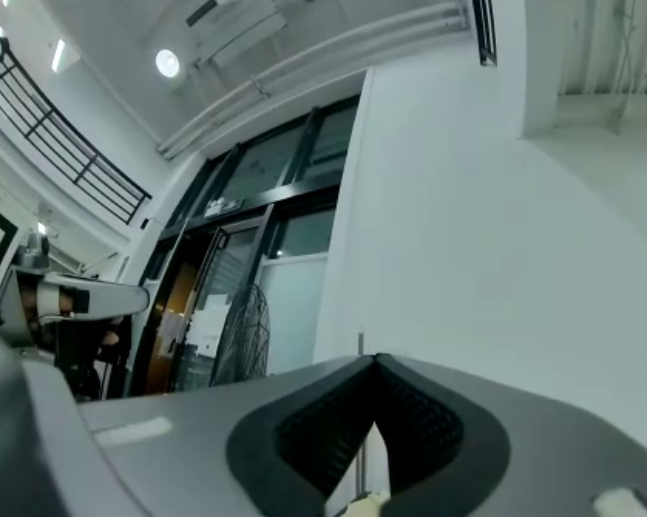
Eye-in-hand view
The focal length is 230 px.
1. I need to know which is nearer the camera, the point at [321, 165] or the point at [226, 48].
point at [321, 165]
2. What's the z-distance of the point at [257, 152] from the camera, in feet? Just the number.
11.6
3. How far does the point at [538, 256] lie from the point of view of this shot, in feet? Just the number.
2.2
